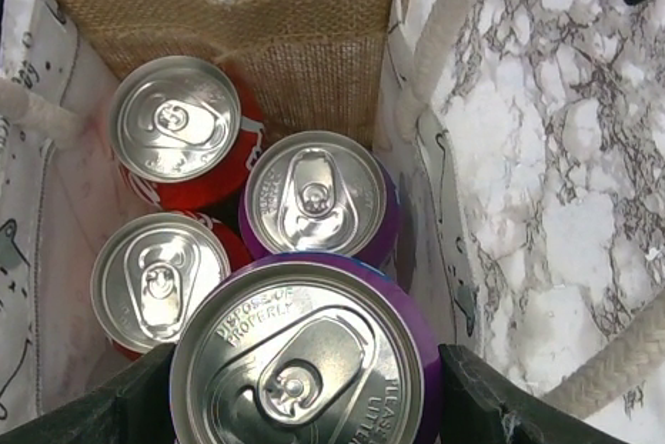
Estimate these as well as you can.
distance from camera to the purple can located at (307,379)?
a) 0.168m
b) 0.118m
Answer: b
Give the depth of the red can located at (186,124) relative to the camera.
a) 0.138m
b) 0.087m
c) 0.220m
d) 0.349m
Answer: c
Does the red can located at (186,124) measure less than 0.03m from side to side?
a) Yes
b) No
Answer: b
